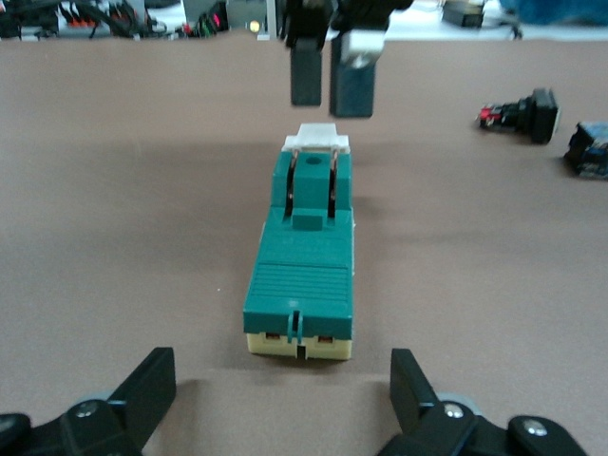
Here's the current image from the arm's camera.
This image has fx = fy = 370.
Of the white lever at pixel <316, 139> and the load switch at pixel <302, 276>, the one farther from the camera is the white lever.
By my estimate, the spot at pixel <86, 434> is four inches from the camera.
Of the spot at pixel <28, 175> and the spot at pixel <46, 388>, the shallower in depth is the spot at pixel <46, 388>.
The picture puts the spot at pixel <524, 421> at a depth of four inches.
The spot at pixel <208, 236> is at a depth of nine inches.
